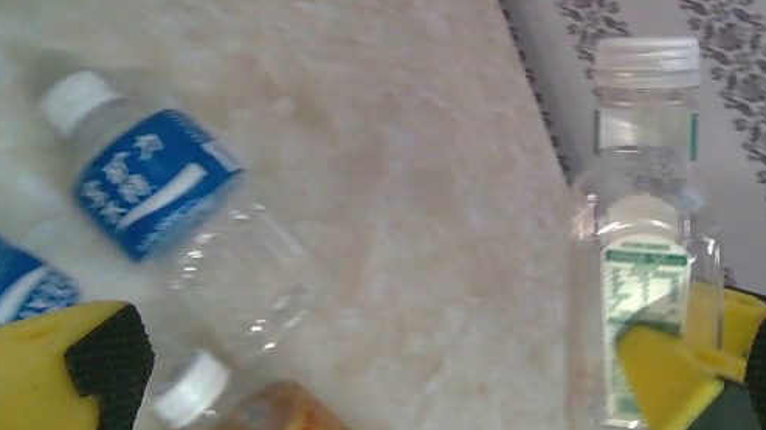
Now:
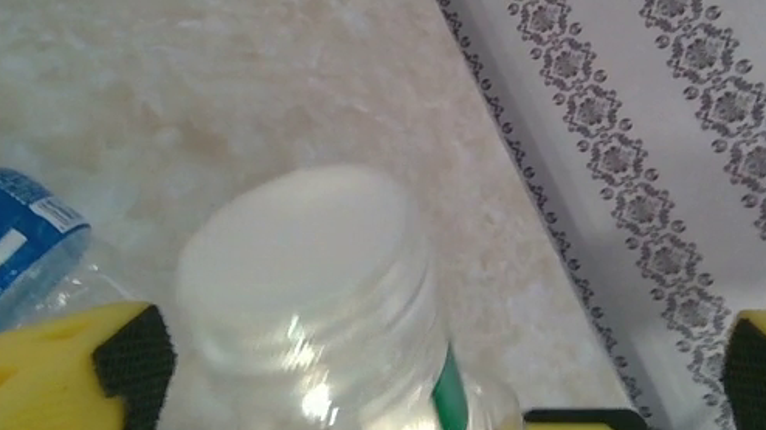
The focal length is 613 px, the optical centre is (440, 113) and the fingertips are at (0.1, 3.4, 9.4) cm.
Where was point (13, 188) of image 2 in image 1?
[187, 128]
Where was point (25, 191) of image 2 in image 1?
[197, 132]
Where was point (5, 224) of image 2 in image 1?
[186, 157]
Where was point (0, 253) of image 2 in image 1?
[182, 183]
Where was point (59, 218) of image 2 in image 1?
[225, 159]
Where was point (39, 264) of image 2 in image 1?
[211, 197]
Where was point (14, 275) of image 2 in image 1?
[192, 204]
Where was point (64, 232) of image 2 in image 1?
[229, 172]
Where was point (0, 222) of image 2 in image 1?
[182, 155]
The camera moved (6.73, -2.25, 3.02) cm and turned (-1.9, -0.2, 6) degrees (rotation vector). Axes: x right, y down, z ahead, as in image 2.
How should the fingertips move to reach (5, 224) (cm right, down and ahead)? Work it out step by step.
Match in image 1: (186, 157)
Lens distortion: small
With the camera's turn undone = (186, 157) rotated by (1.9, 0.2, -6) degrees = (194, 163)
Disparity in x = 194 − 5 = 189 px
Pixels from centre = 194 − 440 = -246 px
Depth = (focal length × move right − pixels from centre × move ahead) ÷ disparity = (613 × 6.73 − (-246) × 3.02) ÷ 189 = (4125.49 − (-742.92)) ÷ 189 = 4868.41 ÷ 189 = 25.8 cm
Right of the camera ≈ -18.6 cm
Down from the camera ≈ 4.7 cm
Offset = (right, down, depth) − fingertips = (-18.6, 4.7, 25.8) − (0.1, 3.4, 9.4) = (-18.7, 1.3, 16.4) cm
If I closed now, would that point be between the fingertips? no
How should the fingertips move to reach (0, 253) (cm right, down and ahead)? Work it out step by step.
Match in image 1: (182, 183)
Lens distortion: small
With the camera's turn undone = (182, 183) rotated by (1.9, 0.2, -6) degrees = (193, 189)
Disparity in x = 193 − 0 = 193 px
Pixels from centre = 193 − 440 = -247 px
Depth = (focal length × move right − pixels from centre × move ahead) ÷ disparity = (613 × 6.73 − (-247) × 3.02) ÷ 193 = (4125.49 − (-745.94)) ÷ 193 = 4871.43 ÷ 193 = 25.2 cm
Right of the camera ≈ -18.4 cm
Down from the camera ≈ 5.9 cm
Offset = (right, down, depth) − fingertips = (-18.4, 5.9, 25.2) − (0.1, 3.4, 9.4) = (-18.5, 2.5, 15.8) cm
If I closed now, would that point be between the fingertips? no
